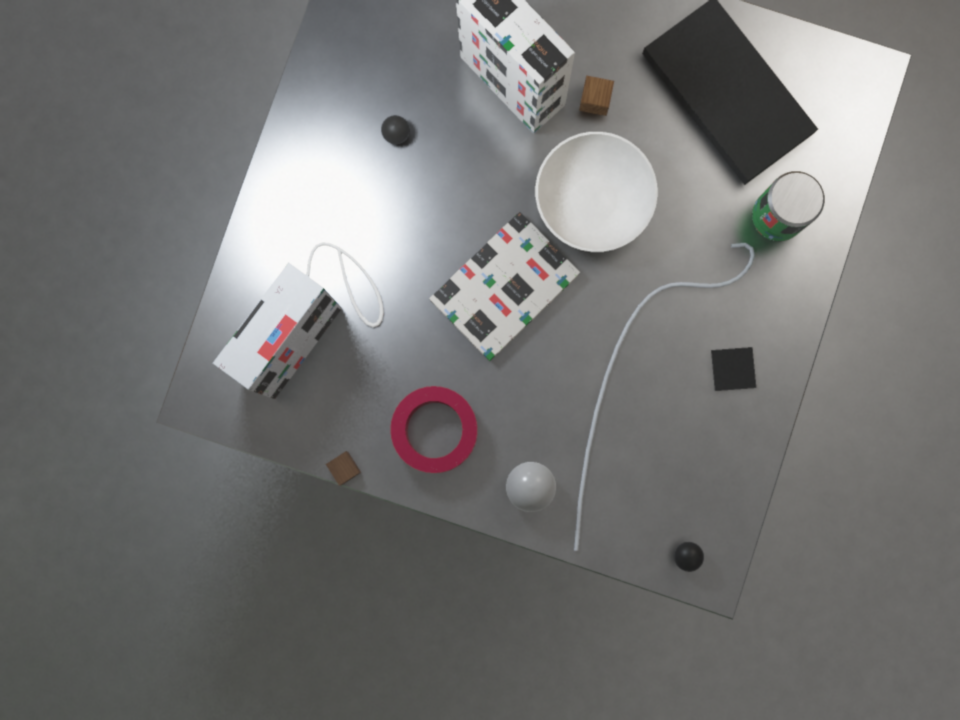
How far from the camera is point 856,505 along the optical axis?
2.54 m

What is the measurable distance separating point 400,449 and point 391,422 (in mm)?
38

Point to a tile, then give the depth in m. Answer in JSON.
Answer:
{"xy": [733, 369], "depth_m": 1.723}

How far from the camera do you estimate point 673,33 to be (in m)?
1.75

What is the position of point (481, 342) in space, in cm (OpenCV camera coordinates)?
(0.2, -2.4, 171.2)

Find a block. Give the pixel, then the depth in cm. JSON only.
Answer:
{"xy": [343, 468], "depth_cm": 169.4}

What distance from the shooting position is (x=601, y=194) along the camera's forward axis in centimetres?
174.7

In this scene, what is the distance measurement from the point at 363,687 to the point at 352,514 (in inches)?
13.50

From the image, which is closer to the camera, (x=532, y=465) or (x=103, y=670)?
(x=532, y=465)

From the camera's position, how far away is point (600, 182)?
1749 millimetres

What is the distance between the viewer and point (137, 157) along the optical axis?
2.62m

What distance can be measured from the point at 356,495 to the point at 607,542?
0.94m

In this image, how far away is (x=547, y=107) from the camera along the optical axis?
5.530 feet

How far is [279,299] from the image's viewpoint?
5.091 ft

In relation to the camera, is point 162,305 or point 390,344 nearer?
point 390,344

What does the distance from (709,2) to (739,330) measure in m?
0.46

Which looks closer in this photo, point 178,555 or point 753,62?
point 753,62

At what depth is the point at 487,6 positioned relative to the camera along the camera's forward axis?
1.55m

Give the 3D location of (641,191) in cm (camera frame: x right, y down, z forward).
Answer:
(22.1, -23.1, 172.9)
